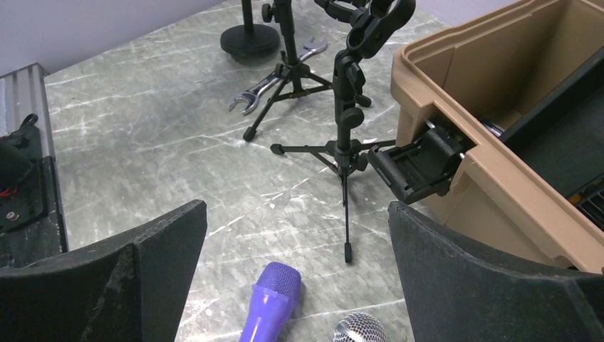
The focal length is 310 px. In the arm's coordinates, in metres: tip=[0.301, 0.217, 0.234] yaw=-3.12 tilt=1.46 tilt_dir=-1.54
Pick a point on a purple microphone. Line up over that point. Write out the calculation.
Purple microphone: at (273, 302)
Spot straight below the gripper: (321, 302)
Gap right in the picture ≈ -0.044 m
Gap up in the picture ≈ -0.008 m
Picture right, in the arm's axes = (cos(yaw), sin(yaw)) = (cos(-3.12), sin(-3.12)) = (-1.000, -0.022)
Picture up, in the arm's axes = (-sin(yaw), cos(yaw)) = (0.022, -1.000)
Move = gap right × picture right + gap up × picture up = -0.044 × (-1.000, -0.022) + (-0.008) × (0.022, -1.000) = (0.044, 0.009) m
New position = tip + move = (0.301, 0.217) + (0.044, 0.009) = (0.345, 0.226) m
Length of the move = √(0.044² + 0.009²) = 0.045 m
Lined up before moving (within 0.02 m)? 0.045 ≥ 0.02, so no
